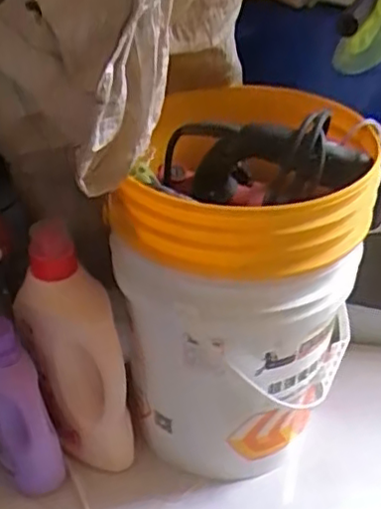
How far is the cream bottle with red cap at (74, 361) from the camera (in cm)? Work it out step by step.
Endpoints: (34, 224), (115, 471)
Physical span ≈ 35.8 cm
Span in the image = √((115 - 34)² + (471 - 224)²) = 260 px
Focal length ≈ 670 px
Distance = focal length · physical span / span in the image = 670 · 35.8 / 260 = 92.3 cm
